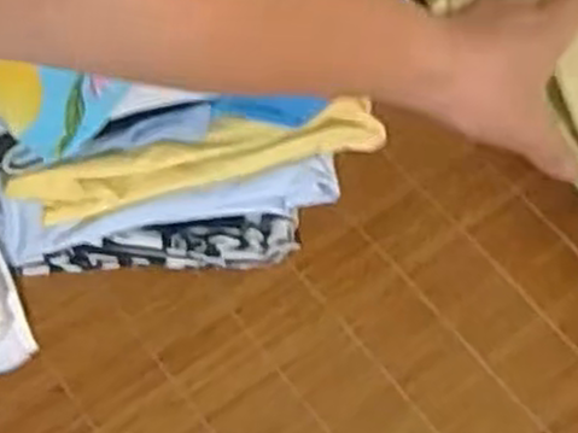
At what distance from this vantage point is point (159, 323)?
49.8 cm

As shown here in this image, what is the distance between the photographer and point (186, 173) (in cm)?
49.4

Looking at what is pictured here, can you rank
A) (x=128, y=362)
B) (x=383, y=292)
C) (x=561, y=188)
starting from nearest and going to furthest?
(x=128, y=362) < (x=383, y=292) < (x=561, y=188)

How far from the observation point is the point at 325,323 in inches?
20.48

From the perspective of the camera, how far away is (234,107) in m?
0.495

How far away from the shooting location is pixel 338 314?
1.723ft

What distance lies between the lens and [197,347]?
19.56 inches

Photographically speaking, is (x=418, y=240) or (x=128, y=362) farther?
(x=418, y=240)

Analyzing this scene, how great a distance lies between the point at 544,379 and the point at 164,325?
21.3 centimetres

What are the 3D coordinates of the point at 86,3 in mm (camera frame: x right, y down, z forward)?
(-66, -70, 292)

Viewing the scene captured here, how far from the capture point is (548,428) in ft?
1.698

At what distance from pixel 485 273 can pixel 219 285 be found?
161mm

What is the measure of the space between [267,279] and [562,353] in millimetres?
171

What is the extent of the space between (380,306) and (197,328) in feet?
0.351

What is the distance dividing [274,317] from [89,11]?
259 millimetres

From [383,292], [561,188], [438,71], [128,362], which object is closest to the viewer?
[438,71]

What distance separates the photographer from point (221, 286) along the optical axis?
1.700 feet

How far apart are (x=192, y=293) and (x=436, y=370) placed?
0.140 metres

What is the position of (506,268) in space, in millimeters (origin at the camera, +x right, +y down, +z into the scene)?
(127, 31, 566)

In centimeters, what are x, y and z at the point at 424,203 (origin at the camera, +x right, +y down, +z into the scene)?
(8.1, -0.8, 57.8)

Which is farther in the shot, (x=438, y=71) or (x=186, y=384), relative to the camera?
(x=186, y=384)

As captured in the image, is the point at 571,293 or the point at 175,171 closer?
the point at 175,171

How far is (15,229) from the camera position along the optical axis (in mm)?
477
